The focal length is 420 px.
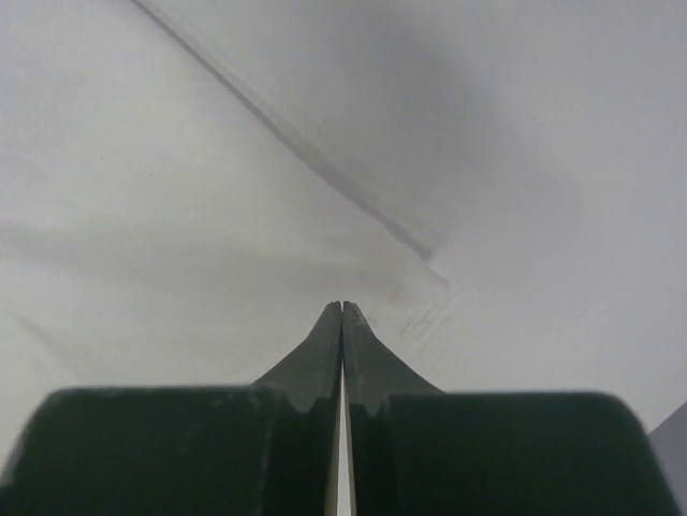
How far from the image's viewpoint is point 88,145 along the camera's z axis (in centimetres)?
17.2

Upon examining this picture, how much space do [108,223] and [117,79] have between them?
6.1cm

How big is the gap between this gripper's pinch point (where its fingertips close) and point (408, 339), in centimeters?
8.9

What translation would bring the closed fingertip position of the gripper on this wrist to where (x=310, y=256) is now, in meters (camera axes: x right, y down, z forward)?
(-0.015, -0.021, 0.053)

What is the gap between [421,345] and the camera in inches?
9.04

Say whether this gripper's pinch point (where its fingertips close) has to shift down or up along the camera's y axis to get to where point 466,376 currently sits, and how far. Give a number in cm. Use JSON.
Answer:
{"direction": "down", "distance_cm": 4.8}

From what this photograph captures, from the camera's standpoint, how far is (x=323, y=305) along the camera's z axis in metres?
0.214

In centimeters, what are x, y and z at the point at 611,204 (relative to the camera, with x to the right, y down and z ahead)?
(13.5, -3.0, 21.0)

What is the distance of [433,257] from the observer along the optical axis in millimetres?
210

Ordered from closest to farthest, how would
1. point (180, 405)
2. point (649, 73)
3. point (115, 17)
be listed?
point (180, 405) < point (115, 17) < point (649, 73)

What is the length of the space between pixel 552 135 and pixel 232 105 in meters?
0.145

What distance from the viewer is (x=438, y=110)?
0.601 feet

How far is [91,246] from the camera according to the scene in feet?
0.620

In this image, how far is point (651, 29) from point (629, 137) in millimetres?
45

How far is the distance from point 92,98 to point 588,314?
0.265m

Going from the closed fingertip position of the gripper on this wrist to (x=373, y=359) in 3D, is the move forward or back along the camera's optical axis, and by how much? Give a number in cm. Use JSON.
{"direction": "back", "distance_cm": 5.6}

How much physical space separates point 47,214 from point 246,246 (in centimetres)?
8.6

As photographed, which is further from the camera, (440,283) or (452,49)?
(440,283)

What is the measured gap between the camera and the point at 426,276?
0.703 feet

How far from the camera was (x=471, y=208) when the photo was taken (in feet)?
0.665

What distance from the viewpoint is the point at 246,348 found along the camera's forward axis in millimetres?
218

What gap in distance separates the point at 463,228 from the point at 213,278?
12.4cm

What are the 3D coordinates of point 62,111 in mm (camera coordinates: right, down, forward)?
(-113, -61, 166)

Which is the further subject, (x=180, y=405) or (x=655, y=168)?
(x=655, y=168)

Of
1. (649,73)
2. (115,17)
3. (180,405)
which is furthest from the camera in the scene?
(649,73)

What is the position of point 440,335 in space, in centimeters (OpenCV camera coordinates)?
(5.2, 3.9, 22.9)
